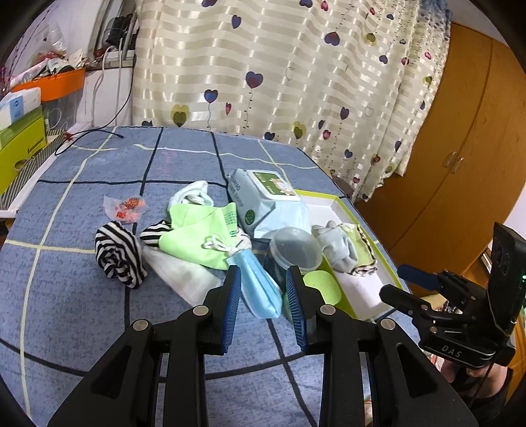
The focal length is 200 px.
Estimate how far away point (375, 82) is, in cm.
65.3
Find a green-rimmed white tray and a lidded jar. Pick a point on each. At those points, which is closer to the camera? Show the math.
Green-rimmed white tray: at (342, 203), depth ≈ 44.9 cm
Lidded jar: at (296, 250), depth ≈ 24.7 cm
Comparison: 24.7 < 44.9
Closer to the camera: lidded jar
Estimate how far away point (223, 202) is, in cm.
35.5
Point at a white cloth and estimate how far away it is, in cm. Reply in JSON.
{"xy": [180, 269], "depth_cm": 21.4}
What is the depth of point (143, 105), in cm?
46.0
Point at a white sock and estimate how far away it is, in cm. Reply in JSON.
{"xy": [192, 195], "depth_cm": 26.7}
